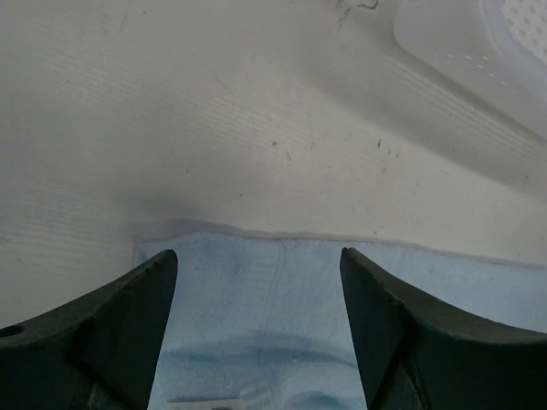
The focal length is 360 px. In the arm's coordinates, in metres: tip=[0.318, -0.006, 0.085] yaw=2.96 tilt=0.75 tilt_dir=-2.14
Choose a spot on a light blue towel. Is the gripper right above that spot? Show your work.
Light blue towel: at (257, 332)
Going straight down, the gripper lands at: (223, 215)
Gap right in the picture ≈ 0.021 m
Gap up in the picture ≈ -0.081 m
Picture right, in the arm's axes = (cos(yaw), sin(yaw)) = (cos(2.96), sin(2.96)) = (-0.984, 0.181)
Picture up, in the arm's axes = (-sin(yaw), cos(yaw)) = (-0.181, -0.984)
Move = gap right × picture right + gap up × picture up = 0.021 × (-0.984, 0.181) + (-0.081) × (-0.181, -0.984) = (-0.006, 0.084) m
Target = tip + move = (0.318, -0.006) + (-0.006, 0.084) = (0.312, 0.078) m
Length of the move = √((-0.006)² + 0.084²) = 0.084 m
Lined up (within 0.02 m)? 0.084 ≥ 0.02, so no
